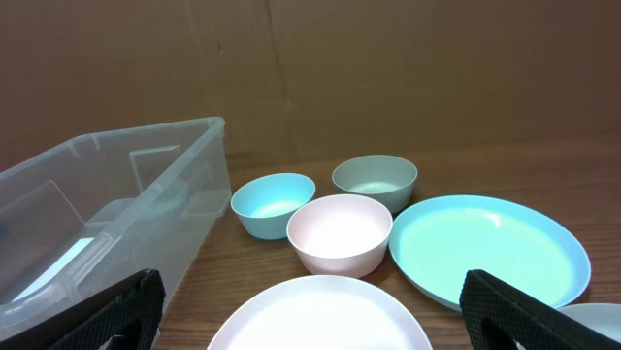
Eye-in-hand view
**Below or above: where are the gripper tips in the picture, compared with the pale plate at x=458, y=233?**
Below

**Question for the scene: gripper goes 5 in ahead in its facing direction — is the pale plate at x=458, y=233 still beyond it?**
Yes

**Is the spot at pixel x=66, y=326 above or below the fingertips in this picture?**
Below

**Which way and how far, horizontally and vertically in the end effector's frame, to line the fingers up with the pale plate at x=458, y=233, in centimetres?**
Right: 17.9 cm, down: 15.0 cm

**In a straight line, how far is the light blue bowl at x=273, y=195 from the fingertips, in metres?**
0.409 m

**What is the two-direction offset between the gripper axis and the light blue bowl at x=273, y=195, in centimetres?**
Left: 5.7 cm, down: 16.8 cm

